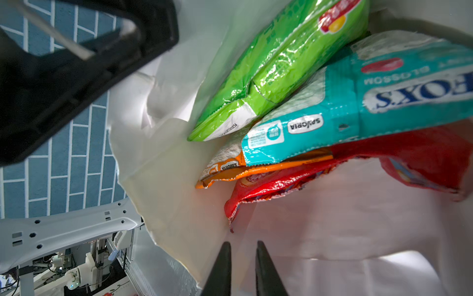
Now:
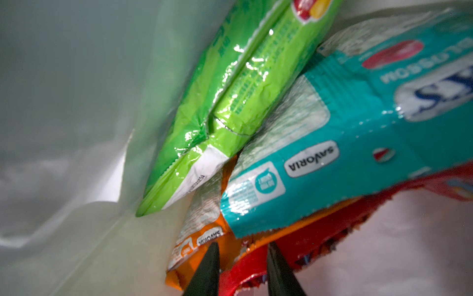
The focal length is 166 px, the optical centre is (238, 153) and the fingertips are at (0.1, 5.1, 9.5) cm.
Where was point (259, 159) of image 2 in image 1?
[273, 117]
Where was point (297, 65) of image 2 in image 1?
[316, 60]
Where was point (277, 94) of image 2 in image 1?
[299, 77]
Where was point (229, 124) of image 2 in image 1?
[262, 91]
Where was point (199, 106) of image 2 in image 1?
[245, 73]
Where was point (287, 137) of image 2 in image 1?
[294, 107]
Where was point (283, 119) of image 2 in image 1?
[297, 95]
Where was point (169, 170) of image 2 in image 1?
[215, 113]
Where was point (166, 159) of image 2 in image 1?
[215, 106]
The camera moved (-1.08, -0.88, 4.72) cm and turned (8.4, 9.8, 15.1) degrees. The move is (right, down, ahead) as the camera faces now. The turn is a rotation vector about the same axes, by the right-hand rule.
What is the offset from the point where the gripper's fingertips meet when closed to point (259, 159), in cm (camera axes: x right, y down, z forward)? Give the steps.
In image 1: (273, 117)
Lens distortion: small
Corrected for the turn = (273, 117) rotated by (-8.4, -9.8, -15.1) degrees = (237, 138)
Disparity in x = 237 - 259 = -22 px
Pixels from centre = 237 - 238 = -1 px
Depth = (focal length × move right - pixels from centre × move ahead) / disparity = (166 × (-1.08) - (-1) × 4.72) / (-22) = (-179.28 - (-4.72)) / (-22) = -174.56 / (-22) = 7.9 cm
Right of the camera = (x - centre x) × depth / focal length = (259 - 238) × 7.9 / 166 = 1.0 cm
Down from the camera = (y - centre y) × depth / focal length = (159 - 153) × 7.9 / 166 = 0.3 cm
Offset = (right, down, depth) - fingertips = (1.0, 0.3, 7.9) - (0.1, 5.1, 9.5) = (0.9, -4.8, -1.6) cm
Between the fingers? no
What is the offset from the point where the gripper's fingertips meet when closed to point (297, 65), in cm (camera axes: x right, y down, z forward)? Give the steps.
In image 1: (316, 60)
Lens distortion: small
Corrected for the turn = (316, 60) rotated by (-8.4, -9.8, -15.1) degrees = (260, 82)
Disparity in x = 260 - 297 = -37 px
Pixels from centre = 260 - 238 = 22 px
Depth = (focal length × move right - pixels from centre × move ahead) / disparity = (166 × (-1.08) - 22 × 4.72) / (-37) = (-179.28 - 103.84) / (-37) = -283.12 / (-37) = 7.7 cm
Right of the camera ≈ 2.7 cm
Down from the camera ≈ -3.8 cm
Offset = (right, down, depth) - fingertips = (2.7, -3.8, 7.7) - (0.1, 5.1, 9.5) = (2.6, -8.9, -1.8) cm
Between the fingers? no
